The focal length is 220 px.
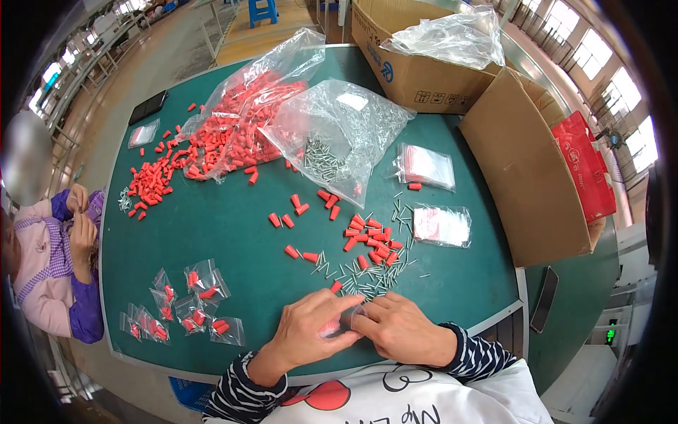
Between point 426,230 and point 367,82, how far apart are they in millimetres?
385

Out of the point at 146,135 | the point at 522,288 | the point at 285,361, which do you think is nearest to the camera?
the point at 285,361

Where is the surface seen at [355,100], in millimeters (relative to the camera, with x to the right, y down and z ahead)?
(42, -213, 359)

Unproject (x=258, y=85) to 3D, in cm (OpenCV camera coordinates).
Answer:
(-16.2, -28.5, 39.2)

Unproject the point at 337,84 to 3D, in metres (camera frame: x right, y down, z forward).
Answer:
(0.009, -0.280, 0.401)

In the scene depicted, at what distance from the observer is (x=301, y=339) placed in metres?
0.223

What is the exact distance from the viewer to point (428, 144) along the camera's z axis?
400 millimetres

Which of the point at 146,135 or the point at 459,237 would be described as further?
the point at 146,135

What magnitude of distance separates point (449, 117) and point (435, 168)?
18.0cm

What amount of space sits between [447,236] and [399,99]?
0.951ft

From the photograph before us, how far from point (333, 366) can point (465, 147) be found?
1.663 feet

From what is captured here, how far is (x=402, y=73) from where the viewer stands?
1.099 feet

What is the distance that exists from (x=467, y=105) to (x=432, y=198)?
0.877ft

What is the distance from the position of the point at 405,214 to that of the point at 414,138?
0.560 feet

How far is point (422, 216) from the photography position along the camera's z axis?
0.347 m

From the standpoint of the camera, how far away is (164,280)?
303 mm

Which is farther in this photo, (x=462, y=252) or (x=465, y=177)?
(x=465, y=177)

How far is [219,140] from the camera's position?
37.8 centimetres

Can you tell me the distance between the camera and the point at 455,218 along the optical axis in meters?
0.344

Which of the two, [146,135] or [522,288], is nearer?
[522,288]

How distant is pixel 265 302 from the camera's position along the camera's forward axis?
1.003 feet

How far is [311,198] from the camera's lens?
14.06 inches

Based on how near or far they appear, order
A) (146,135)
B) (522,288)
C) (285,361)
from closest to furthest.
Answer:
1. (285,361)
2. (522,288)
3. (146,135)
